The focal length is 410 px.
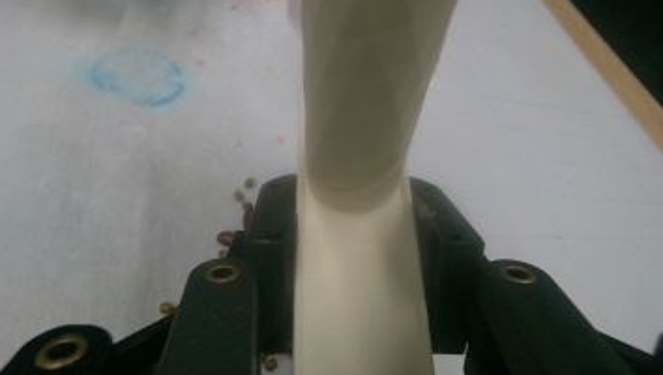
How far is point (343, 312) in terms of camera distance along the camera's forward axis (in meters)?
0.079

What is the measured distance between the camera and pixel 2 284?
0.141 metres

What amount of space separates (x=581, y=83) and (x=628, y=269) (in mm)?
196

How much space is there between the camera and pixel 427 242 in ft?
0.282

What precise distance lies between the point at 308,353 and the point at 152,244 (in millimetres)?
117

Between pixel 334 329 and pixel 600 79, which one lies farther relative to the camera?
pixel 600 79

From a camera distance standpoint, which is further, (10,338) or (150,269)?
(150,269)

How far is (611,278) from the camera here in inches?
9.31

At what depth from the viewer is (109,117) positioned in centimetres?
19.9

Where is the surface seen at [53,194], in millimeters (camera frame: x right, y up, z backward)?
(-118, -3, -167)

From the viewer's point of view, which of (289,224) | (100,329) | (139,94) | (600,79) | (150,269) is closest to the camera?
(100,329)

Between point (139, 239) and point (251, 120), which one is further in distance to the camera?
point (251, 120)

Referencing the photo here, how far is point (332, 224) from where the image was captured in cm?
9.2

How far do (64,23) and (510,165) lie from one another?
28.6 centimetres

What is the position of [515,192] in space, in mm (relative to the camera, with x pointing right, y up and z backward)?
(114, -3, -257)

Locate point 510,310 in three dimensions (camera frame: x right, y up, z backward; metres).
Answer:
(0.028, -0.019, -0.064)

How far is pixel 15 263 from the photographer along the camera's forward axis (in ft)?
0.481

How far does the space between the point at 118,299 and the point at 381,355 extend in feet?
0.389

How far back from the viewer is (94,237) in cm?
16.1

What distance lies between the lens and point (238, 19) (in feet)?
0.918

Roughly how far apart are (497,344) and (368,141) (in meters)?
0.045

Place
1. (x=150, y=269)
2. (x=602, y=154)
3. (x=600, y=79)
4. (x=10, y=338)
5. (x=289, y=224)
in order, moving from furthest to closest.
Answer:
(x=600, y=79), (x=602, y=154), (x=150, y=269), (x=10, y=338), (x=289, y=224)

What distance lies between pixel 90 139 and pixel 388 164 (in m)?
0.160
